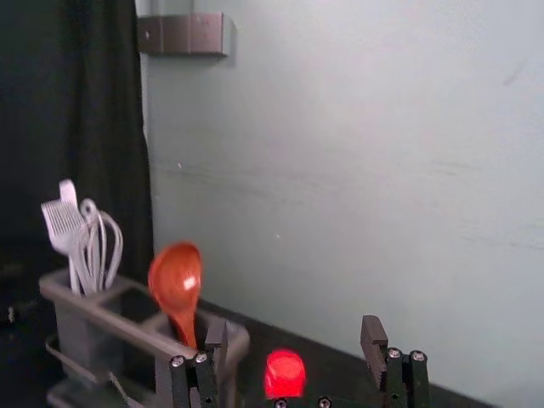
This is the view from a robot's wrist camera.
Input: What's the depth of pixel (36, 83) in this frame? Tell me briefly.
Output: Pixel (36, 83) sits about 76.8 centimeters away.
Input: Pixel (133, 304) or pixel (41, 238), which one's closer? Tell me briefly.
Output: It's pixel (133, 304).
Input: Point to a red cap, then give the depth in centimeters.
Output: (285, 374), 25.1 centimeters
